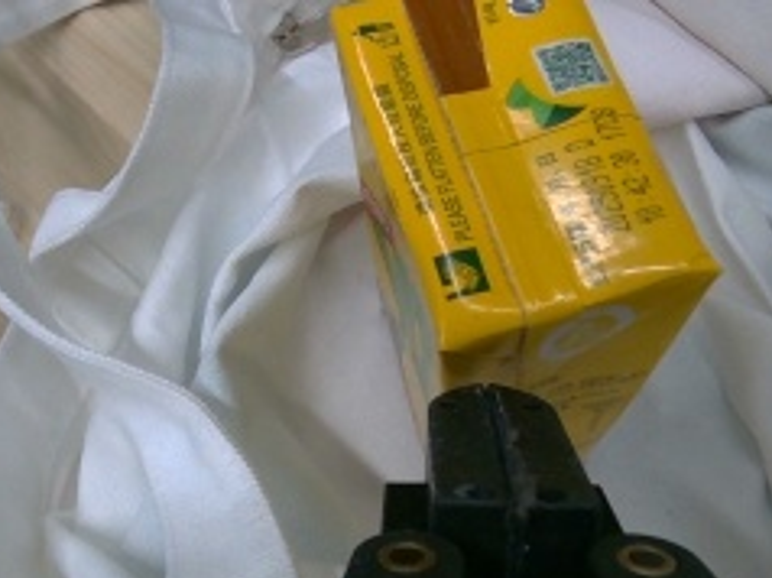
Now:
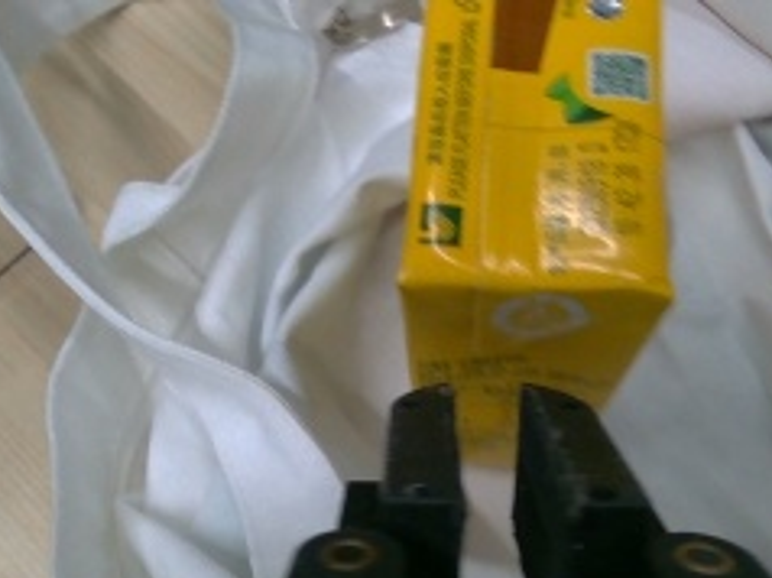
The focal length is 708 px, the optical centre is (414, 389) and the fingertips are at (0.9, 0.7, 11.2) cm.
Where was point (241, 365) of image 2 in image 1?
[172, 377]
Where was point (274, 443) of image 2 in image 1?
[200, 456]
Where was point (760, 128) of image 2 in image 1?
[713, 126]
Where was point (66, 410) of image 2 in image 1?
out of view
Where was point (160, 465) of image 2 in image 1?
[92, 480]
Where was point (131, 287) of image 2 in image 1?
[66, 298]
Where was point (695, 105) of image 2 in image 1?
[648, 103]
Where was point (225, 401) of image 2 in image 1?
[153, 413]
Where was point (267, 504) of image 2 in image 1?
[191, 520]
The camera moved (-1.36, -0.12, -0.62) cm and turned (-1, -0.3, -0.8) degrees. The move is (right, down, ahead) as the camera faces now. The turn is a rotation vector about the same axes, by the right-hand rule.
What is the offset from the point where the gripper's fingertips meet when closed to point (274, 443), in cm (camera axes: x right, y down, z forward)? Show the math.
In image 1: (200, 456)
Lens distortion: small
Corrected for the turn = (200, 456) rotated by (1, 0.3, 0.8) degrees = (204, 440)
Shift in x = 204 − 274 = -70 px
Pixels from centre = 204 − 414 = -210 px
Depth = (focal length × move right − pixels from centre × move ahead) / shift = (708 × (-1.36) − (-210) × (-0.62)) / (-70) = (-962.88 − 130.2) / (-70) = -1093.08 / (-70) = 15.6 cm
Right of the camera = (x − centre x) × depth / focal length = (274 − 414) × 15.6 / 708 = -3.1 cm
Down from the camera = (y − centre y) × depth / focal length = (443 − 389) × 15.6 / 708 = 1.2 cm
From the fingertips = (right, down, depth) − fingertips = (-3.1, 1.2, 15.6) − (0.9, 0.7, 11.2) = (-4.0, 0.5, 4.4) cm
If I closed now, would that point be between the fingertips? no
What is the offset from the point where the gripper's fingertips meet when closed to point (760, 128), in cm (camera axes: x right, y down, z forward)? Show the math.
In image 1: (713, 126)
Lens distortion: small
Corrected for the turn = (713, 126) rotated by (1, 0.3, 0.8) degrees = (723, 116)
Shift in x = 723 − 760 = -37 px
Pixels from centre = 723 − 414 = 309 px
Depth = (focal length × move right − pixels from centre × move ahead) / shift = (708 × (-1.36) − 309 × (-0.62)) / (-37) = (-962.88 − (-191.58)) / (-37) = -771.3 / (-37) = 20.8 cm
Right of the camera = (x − centre x) × depth / focal length = (760 − 414) × 20.8 / 708 = 10.2 cm
Down from the camera = (y − centre y) × depth / focal length = (128 − 389) × 20.8 / 708 = -7.7 cm
From the fingertips = (right, down, depth) − fingertips = (10.2, -7.7, 20.8) − (0.9, 0.7, 11.2) = (9.3, -8.4, 9.6) cm
If I closed now, would that point be between the fingertips? no
